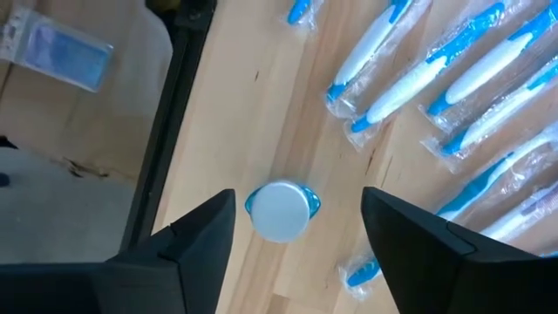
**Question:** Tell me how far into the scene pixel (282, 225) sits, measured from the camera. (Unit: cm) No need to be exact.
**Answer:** Approx. 10 cm

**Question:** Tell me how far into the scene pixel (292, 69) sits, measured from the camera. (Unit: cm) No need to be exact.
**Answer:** Approx. 19 cm

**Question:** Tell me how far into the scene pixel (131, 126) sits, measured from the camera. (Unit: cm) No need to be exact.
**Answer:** Approx. 39 cm

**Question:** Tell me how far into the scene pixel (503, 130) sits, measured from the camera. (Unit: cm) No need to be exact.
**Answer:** Approx. 18 cm

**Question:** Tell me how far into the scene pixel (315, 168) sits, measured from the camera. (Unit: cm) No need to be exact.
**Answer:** Approx. 19 cm

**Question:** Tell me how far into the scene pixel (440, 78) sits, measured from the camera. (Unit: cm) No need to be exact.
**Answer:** Approx. 18 cm

